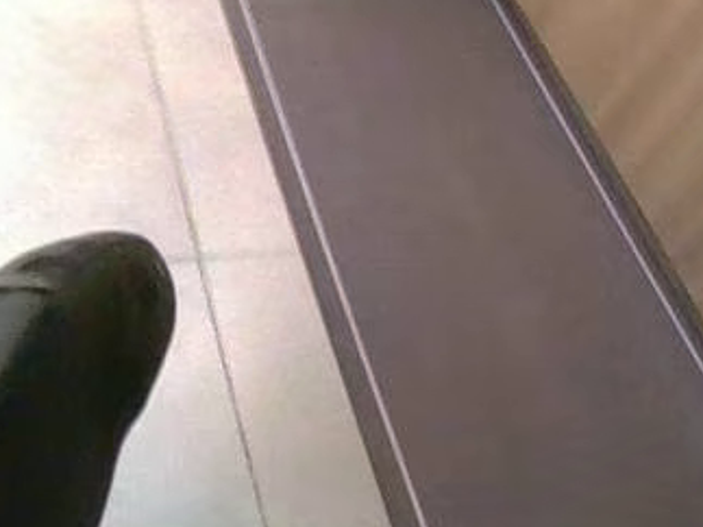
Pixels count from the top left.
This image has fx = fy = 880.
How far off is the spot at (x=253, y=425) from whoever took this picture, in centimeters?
86 centimeters.
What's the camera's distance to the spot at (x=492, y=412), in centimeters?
94 centimeters.
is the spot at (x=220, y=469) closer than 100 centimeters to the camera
Yes.
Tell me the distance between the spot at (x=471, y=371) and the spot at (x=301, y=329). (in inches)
8 inches.
